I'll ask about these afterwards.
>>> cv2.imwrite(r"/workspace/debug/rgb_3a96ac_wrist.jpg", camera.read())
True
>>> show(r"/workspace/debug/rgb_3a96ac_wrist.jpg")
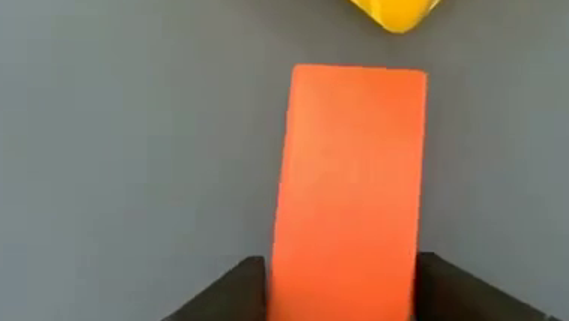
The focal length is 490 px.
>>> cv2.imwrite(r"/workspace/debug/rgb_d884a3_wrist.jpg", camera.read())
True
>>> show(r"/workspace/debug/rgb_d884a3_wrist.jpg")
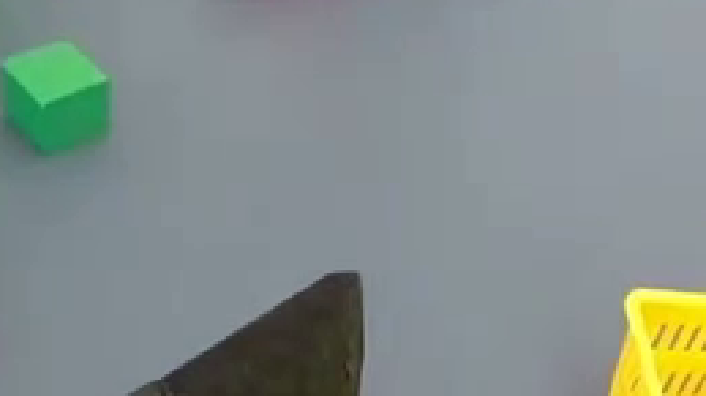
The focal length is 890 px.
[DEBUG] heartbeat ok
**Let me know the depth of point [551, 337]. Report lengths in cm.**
Measured from the camera, point [551, 337] is 35.0 cm away.

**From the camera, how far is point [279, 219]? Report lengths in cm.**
Relative to the camera, point [279, 219] sits at a depth of 36.8 cm.

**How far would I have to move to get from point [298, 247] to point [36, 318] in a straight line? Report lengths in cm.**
The direct distance between point [298, 247] and point [36, 318] works out to 9.6 cm.

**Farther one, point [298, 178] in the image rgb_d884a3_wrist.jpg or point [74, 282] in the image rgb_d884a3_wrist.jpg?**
Of the pair point [298, 178] in the image rgb_d884a3_wrist.jpg and point [74, 282] in the image rgb_d884a3_wrist.jpg, the one farther out is point [298, 178] in the image rgb_d884a3_wrist.jpg.

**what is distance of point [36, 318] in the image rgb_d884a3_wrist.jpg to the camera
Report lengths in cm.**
From where the picture was taken, point [36, 318] in the image rgb_d884a3_wrist.jpg is about 32.2 cm away.

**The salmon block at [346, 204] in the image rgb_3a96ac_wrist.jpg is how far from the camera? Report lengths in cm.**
Relative to the camera, the salmon block at [346, 204] in the image rgb_3a96ac_wrist.jpg sits at a depth of 9.6 cm.

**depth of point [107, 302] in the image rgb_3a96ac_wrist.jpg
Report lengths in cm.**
Measured from the camera, point [107, 302] in the image rgb_3a96ac_wrist.jpg is 10.8 cm away.

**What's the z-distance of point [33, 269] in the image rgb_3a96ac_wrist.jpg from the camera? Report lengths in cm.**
Point [33, 269] in the image rgb_3a96ac_wrist.jpg lies at roughly 10.9 cm from the camera.

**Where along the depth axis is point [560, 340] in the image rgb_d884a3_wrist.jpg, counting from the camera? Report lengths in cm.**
The range from the camera to point [560, 340] in the image rgb_d884a3_wrist.jpg is 35.0 cm.

